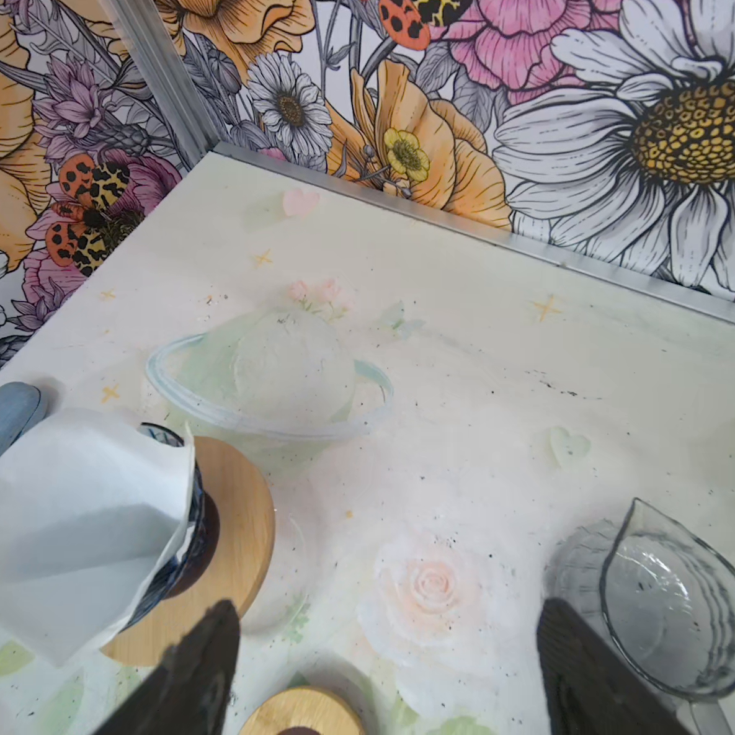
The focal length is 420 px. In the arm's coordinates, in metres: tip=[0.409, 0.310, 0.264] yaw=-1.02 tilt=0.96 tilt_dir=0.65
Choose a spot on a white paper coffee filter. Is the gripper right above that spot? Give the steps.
White paper coffee filter: pixel (72, 526)
Spot straight below the gripper: (433, 620)
Gap right in the picture: about -0.178 m
Gap up in the picture: about 0.042 m
Picture right, in the arm's axes = (cos(yaw), sin(yaw)) = (cos(-1.02), sin(-1.02)) = (0.523, -0.852)
Picture up, in the arm's axes = (-sin(yaw), cos(yaw)) = (0.852, 0.523)
Move = gap right * picture right + gap up * picture up = -0.178 * (0.523, -0.852) + 0.042 * (0.852, 0.523) = (-0.057, 0.174) m
New position = tip + move = (0.409, 0.310) + (-0.057, 0.174) = (0.352, 0.484) m
Length of the move = sqrt((-0.057)^2 + 0.174^2) = 0.183 m
Lined up (within 0.02 m)? 0.183 >= 0.02, so no
